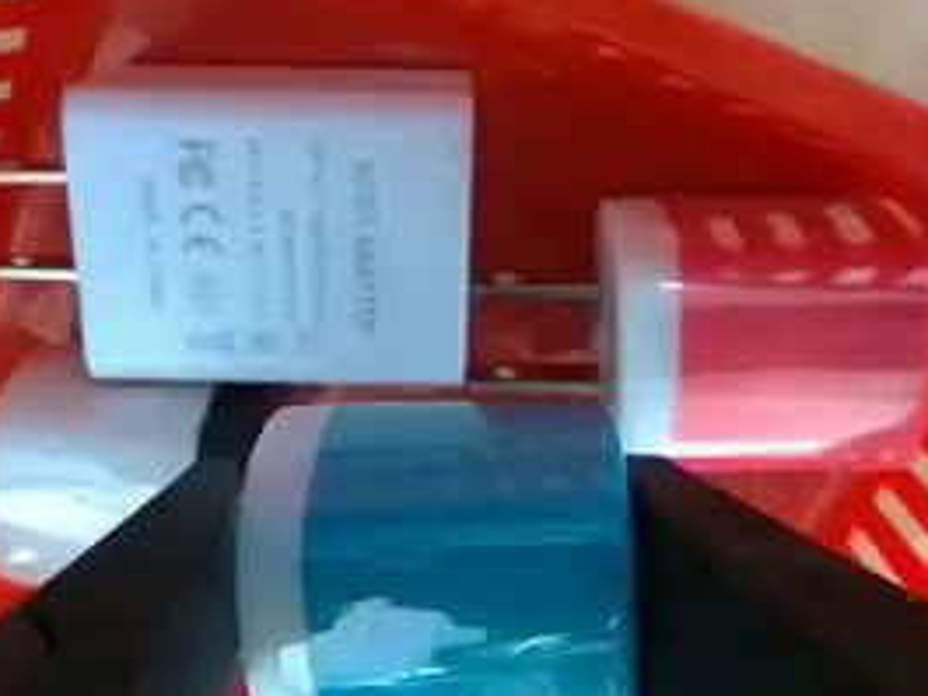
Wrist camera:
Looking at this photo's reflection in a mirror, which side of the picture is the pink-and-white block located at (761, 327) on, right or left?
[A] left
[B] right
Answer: [A]
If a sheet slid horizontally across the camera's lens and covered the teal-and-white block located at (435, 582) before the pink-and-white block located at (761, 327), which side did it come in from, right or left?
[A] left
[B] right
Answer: [A]
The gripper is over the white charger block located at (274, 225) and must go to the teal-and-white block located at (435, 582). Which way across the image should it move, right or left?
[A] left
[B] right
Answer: [B]
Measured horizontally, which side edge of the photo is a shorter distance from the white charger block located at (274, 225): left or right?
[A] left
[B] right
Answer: [A]
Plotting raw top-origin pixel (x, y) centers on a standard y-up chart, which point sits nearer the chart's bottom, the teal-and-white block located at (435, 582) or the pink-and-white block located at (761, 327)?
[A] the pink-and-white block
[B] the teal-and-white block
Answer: [A]
